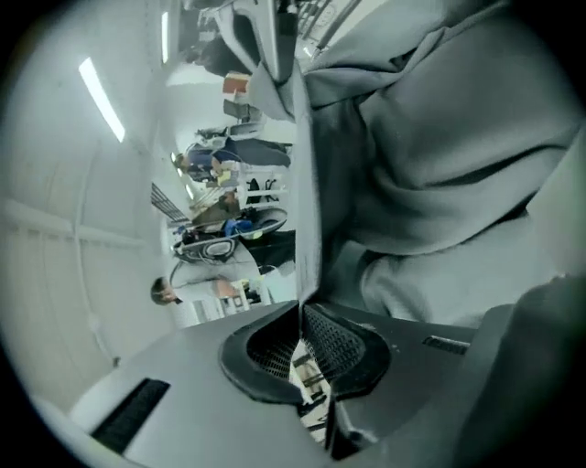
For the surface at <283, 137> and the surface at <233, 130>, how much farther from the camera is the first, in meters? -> 0.85 m
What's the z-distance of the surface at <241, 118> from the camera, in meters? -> 2.40 m
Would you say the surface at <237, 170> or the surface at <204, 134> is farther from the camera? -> The surface at <237, 170>
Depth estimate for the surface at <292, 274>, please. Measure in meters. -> 1.34 m
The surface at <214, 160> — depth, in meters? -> 1.45 m
